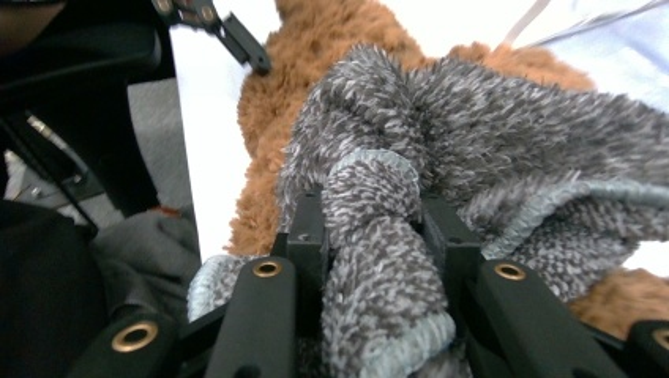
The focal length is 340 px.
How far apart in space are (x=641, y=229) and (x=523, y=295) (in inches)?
2.44

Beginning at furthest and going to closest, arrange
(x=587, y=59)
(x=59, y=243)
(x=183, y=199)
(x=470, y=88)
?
(x=183, y=199)
(x=587, y=59)
(x=59, y=243)
(x=470, y=88)

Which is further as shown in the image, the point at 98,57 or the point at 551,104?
the point at 98,57

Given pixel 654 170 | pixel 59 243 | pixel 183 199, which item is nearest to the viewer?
pixel 654 170

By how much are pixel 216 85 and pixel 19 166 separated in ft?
4.62

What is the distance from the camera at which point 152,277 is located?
33.1 centimetres

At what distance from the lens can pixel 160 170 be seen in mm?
1211

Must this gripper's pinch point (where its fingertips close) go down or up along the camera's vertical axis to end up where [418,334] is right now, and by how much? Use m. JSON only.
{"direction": "down", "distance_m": 0.020}

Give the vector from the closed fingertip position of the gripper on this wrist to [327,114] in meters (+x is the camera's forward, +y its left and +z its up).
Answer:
(0.007, 0.011, 0.032)

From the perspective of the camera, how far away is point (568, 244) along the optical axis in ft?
0.33

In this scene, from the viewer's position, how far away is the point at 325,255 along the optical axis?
3.10 inches

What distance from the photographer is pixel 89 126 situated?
404mm

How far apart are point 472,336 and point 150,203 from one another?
548 millimetres

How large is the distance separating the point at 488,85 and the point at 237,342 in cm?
11.7

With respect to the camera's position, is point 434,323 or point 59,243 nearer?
point 434,323

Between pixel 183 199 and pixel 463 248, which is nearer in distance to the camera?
pixel 463 248

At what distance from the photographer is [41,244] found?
0.24 meters

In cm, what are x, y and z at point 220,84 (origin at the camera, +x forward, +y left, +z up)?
(35.3, 11.8, 10.8)

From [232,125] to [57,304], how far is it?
0.18 m

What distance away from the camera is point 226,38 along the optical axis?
188mm

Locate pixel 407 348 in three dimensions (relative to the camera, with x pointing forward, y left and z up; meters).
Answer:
(0.060, -0.013, -0.028)

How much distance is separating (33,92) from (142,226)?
16.9 cm

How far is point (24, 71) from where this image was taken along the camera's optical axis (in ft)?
1.11

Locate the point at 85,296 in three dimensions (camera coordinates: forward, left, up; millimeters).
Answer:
(241, 176, -77)

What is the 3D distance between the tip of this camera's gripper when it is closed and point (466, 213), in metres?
0.04

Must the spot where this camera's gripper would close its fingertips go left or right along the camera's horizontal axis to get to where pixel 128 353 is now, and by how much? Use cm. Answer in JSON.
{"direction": "left", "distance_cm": 4.0}

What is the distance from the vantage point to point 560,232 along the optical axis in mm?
102
